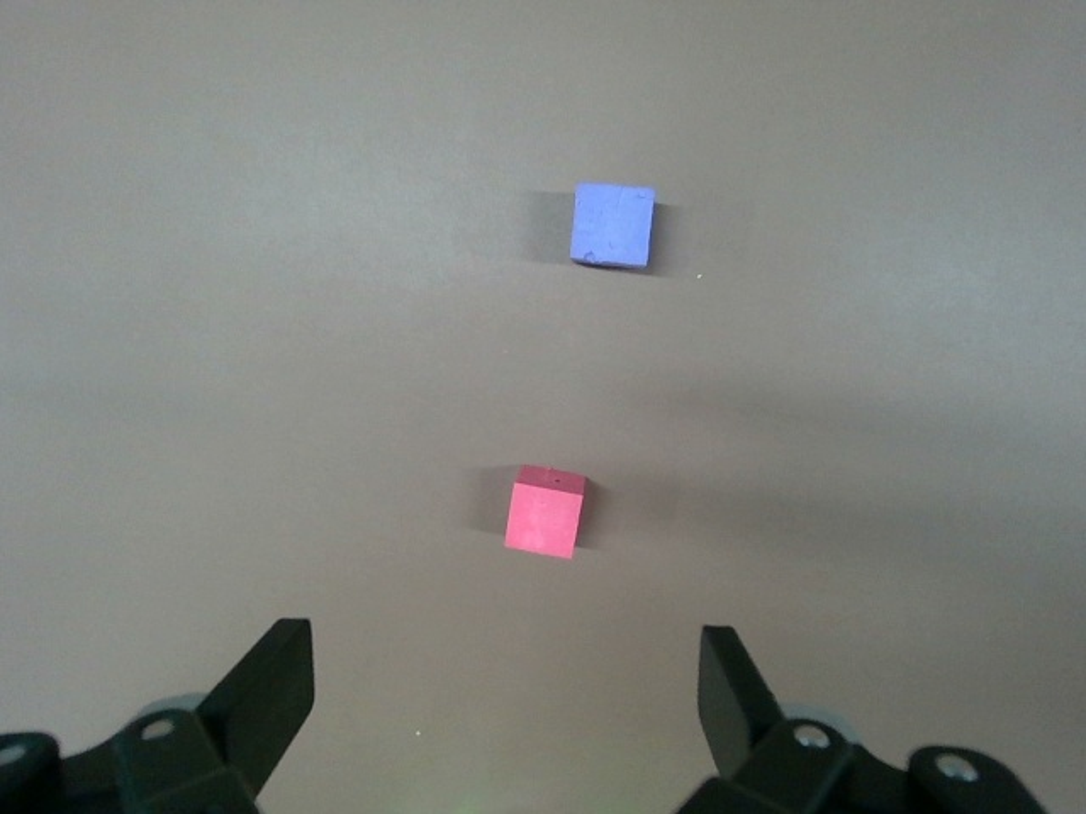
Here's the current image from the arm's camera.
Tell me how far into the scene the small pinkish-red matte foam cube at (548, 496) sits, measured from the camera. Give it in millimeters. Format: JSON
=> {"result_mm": 560}
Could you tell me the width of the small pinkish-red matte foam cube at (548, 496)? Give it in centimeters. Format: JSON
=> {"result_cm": 5.8}
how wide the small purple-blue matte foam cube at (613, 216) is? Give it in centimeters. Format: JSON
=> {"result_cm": 6.0}
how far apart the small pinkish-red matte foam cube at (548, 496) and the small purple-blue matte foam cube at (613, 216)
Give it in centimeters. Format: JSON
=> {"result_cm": 23.5}
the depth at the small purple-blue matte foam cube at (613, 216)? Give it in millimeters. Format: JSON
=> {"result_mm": 516}
